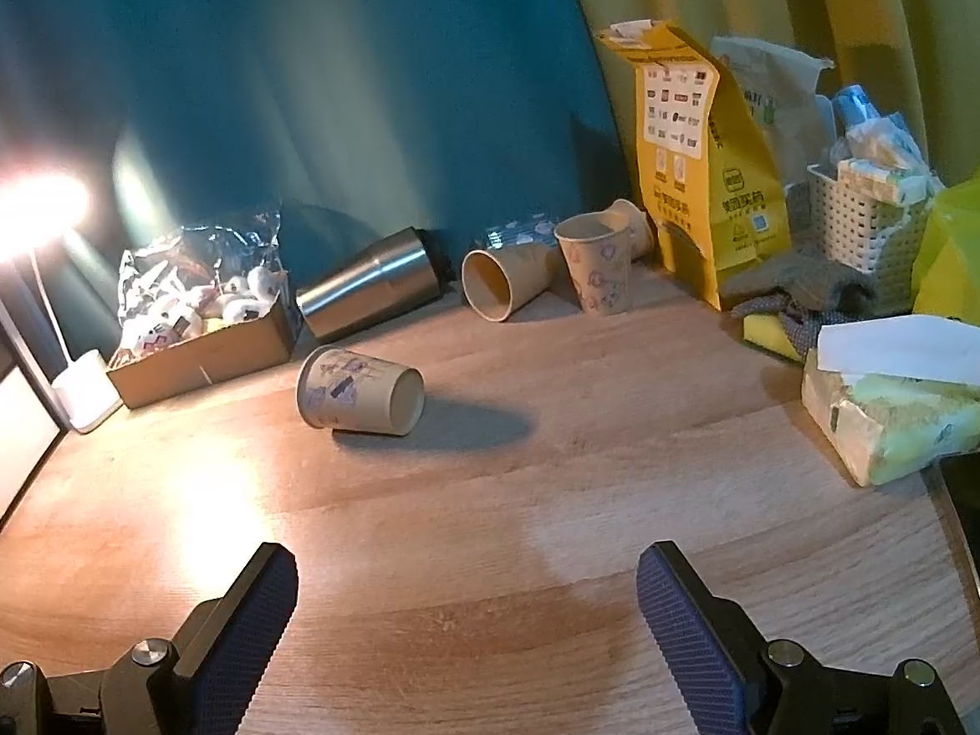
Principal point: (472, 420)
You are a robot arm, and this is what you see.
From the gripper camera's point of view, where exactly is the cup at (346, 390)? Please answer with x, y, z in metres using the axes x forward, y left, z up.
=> (0.379, 0.092, 0.014)
